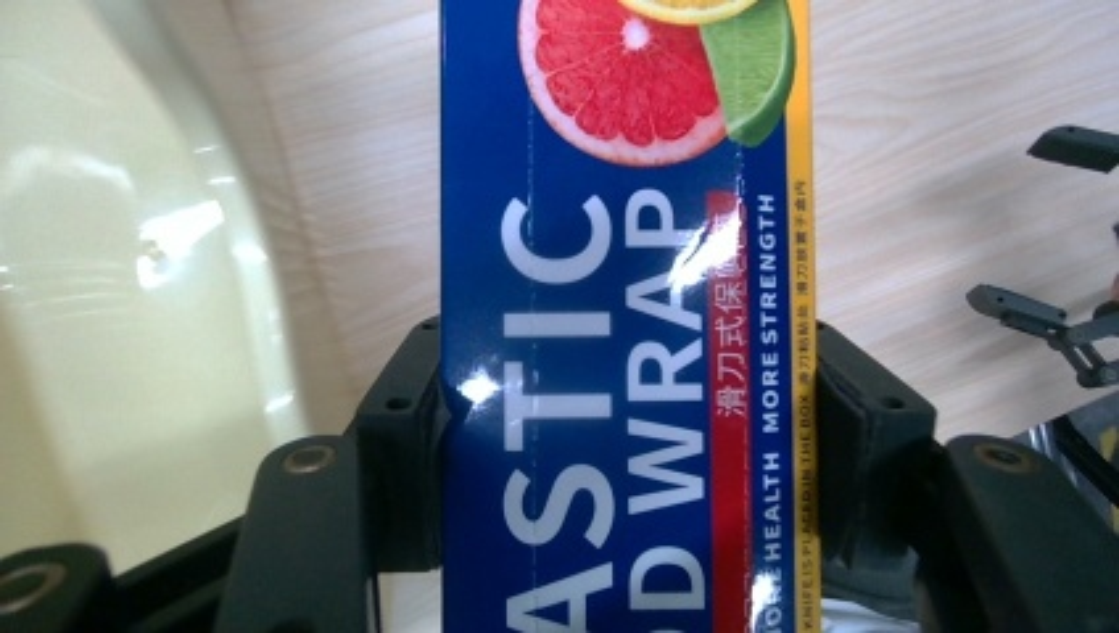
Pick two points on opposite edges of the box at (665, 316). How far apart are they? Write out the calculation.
Real size ≈ 5.3 cm
Edge pixels: (442, 316), (814, 316)
Size in pixels = 814 - 442 = 372 px
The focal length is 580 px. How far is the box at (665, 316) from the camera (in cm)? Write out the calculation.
Distance from the camera = focal length * real size / size in pixels = 580 * 5.3 / 372 = 8.3 cm
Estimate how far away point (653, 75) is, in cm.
8.2
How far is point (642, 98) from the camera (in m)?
0.082
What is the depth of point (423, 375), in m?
0.080
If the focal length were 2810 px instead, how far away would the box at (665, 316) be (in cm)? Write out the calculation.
Distance from the camera = focal length * real size / size in pixels = 2810 * 5.3 / 372 = 40.0 cm
